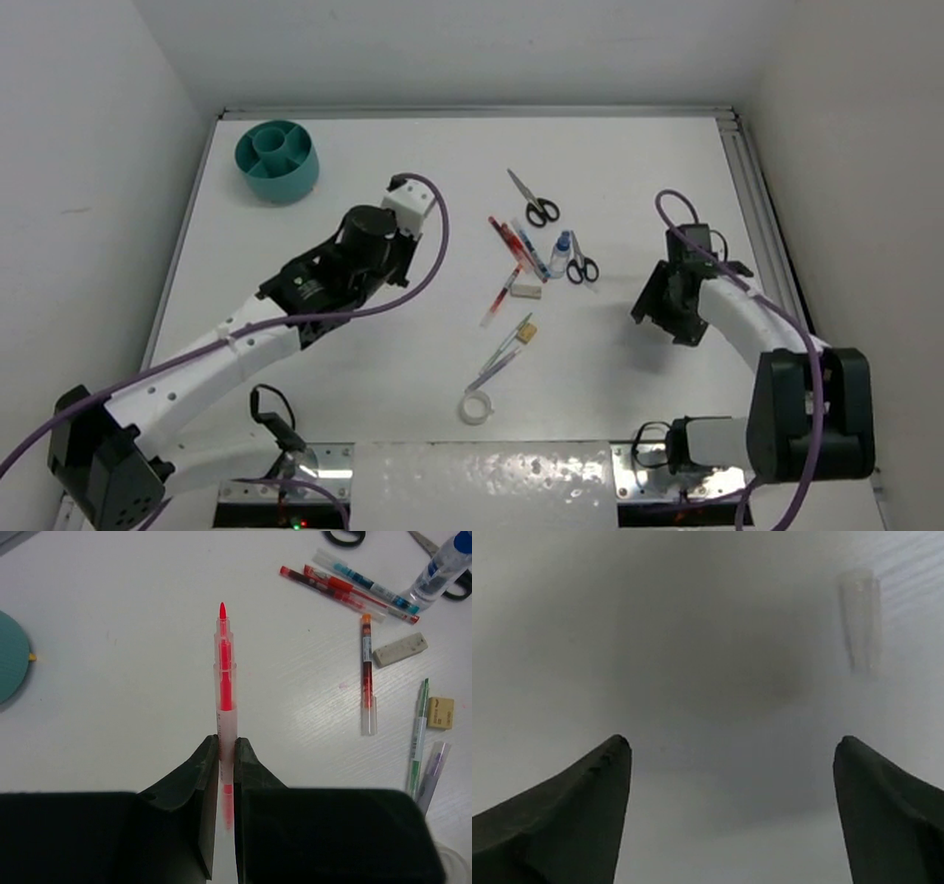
the spot at pixel (493,883) depth from viewpoint (m) = 0.07
the spot at pixel (609,762) distance from viewpoint (m) = 0.13
d(the spot at pixel (549,811), the spot at pixel (685,624)) (m) = 0.08
which farther the spot at pixel (685,624) vs the spot at pixel (549,811) = spot at pixel (685,624)
depth difference (the spot at pixel (512,744) farther than the spot at pixel (925,701)) (m) = 0.03
viewer distance to the spot at pixel (647,590) (m) = 0.15
